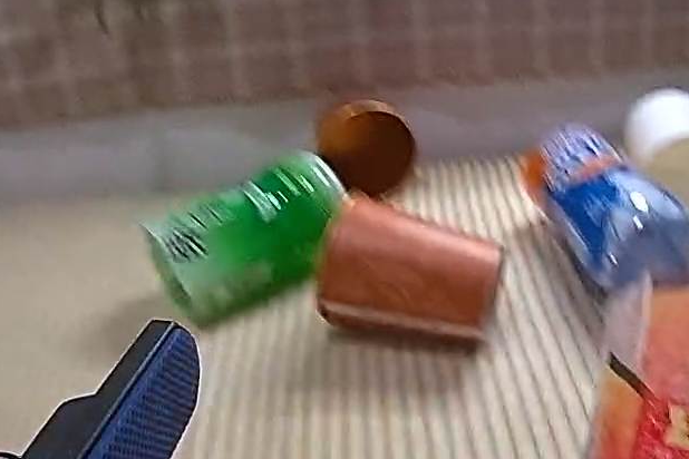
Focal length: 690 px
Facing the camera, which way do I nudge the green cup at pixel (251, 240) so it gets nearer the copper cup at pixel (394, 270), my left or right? left
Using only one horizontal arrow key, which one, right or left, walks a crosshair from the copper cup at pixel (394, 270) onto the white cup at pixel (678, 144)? right
